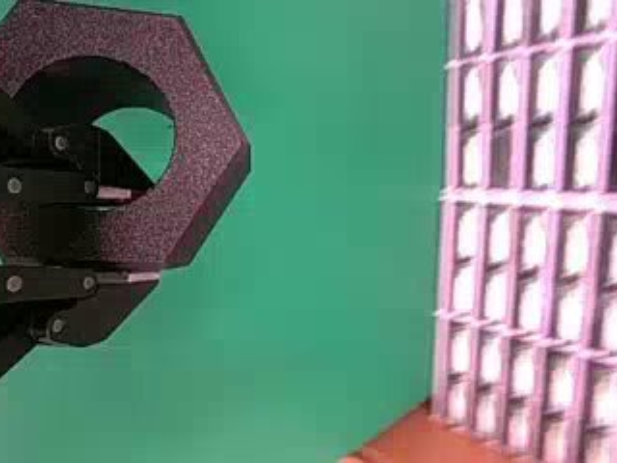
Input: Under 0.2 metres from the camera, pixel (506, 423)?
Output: No.
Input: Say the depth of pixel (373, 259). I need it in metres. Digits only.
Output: 0.464
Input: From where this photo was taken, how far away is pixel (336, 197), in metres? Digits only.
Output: 0.416
